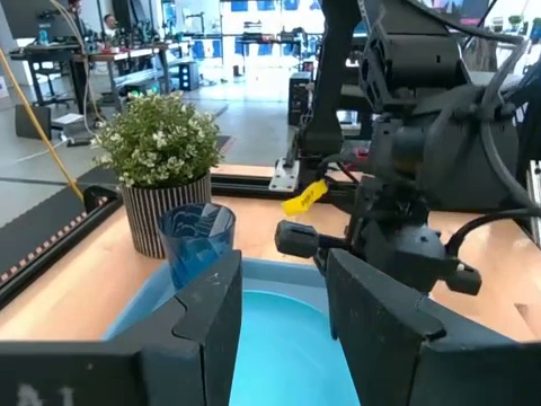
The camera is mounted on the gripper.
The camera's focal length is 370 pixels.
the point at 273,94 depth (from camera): 536.6 centimetres.
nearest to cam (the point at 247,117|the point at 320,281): The point at 320,281.
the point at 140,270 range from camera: 52.8 centimetres.
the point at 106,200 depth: 70.2 centimetres.
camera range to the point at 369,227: 31.4 centimetres.
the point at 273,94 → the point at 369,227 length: 530.3 centimetres.
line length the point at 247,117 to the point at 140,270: 435.2 centimetres.
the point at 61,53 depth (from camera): 389.4 centimetres.
